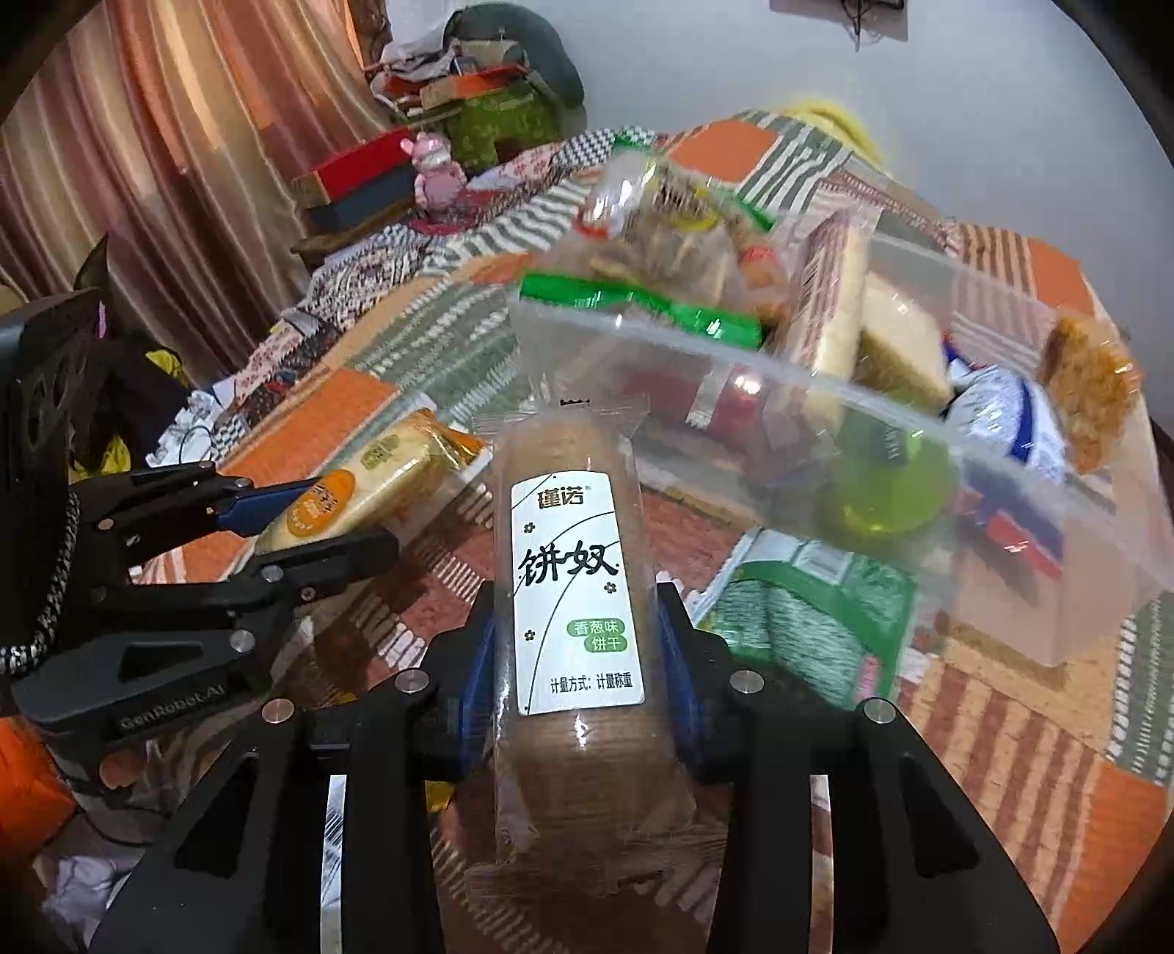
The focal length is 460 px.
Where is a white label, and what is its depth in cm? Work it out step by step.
Location: (574, 587)
Edges: (512, 597), (627, 585)
Size in pixels = √((627 − 512)² + (597 − 585)²) = 116 px
True size ≈ 2.5 cm
Depth = focal length × true size / size in pixels = 460 × 2.5 / 116 = 9.9 cm
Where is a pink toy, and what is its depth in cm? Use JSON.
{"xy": [436, 175], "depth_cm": 81.0}
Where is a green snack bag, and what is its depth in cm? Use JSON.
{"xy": [807, 616], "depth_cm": 11.0}
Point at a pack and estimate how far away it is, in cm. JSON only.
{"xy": [361, 483], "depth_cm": 14.0}
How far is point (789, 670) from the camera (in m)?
0.105
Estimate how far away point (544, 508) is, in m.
0.103
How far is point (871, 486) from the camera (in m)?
0.111
